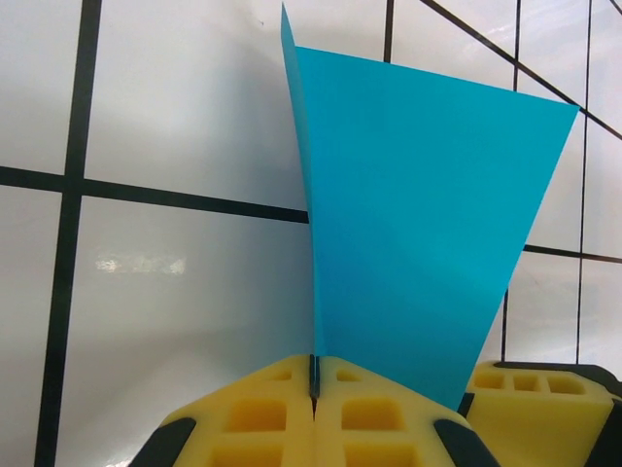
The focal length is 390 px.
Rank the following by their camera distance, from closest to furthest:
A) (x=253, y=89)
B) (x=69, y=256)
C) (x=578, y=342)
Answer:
(x=69, y=256)
(x=253, y=89)
(x=578, y=342)

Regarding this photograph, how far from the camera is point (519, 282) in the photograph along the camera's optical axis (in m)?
0.212

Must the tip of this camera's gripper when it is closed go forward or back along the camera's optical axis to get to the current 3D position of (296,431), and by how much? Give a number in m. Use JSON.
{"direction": "back", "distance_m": 0.033}

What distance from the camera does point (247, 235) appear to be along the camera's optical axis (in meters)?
0.115

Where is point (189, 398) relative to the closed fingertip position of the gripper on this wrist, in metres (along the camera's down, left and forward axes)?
(0.010, 0.034, 0.011)

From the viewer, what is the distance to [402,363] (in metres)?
0.127

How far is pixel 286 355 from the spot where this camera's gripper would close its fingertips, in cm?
3.1

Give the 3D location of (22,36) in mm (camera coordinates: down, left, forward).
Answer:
(-43, 62, 83)

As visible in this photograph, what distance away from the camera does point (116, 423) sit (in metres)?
0.094

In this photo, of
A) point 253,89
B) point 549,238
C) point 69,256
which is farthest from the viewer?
point 549,238

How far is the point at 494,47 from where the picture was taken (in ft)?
0.644

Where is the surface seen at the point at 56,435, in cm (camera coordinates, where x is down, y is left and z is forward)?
(4.6, 5.8, 8.7)

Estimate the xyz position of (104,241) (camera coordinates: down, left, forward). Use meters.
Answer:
(0.001, 0.050, 0.093)

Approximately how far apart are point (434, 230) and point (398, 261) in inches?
0.59

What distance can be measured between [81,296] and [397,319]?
0.090m

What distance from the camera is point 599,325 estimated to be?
0.284 m

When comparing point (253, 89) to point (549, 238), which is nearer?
point (253, 89)

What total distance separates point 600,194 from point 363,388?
30.0 centimetres

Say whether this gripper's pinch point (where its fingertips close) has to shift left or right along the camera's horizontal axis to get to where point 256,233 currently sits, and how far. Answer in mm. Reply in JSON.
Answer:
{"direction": "left", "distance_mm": 18}

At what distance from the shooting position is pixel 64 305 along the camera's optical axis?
0.088m

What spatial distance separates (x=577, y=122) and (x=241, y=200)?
0.847ft

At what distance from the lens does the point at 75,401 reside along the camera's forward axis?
89mm

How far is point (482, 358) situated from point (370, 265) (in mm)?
111

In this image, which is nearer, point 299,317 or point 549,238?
point 299,317

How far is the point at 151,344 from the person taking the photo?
0.325 ft

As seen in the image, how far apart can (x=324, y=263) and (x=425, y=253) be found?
33 millimetres

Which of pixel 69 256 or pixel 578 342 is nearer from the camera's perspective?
pixel 69 256
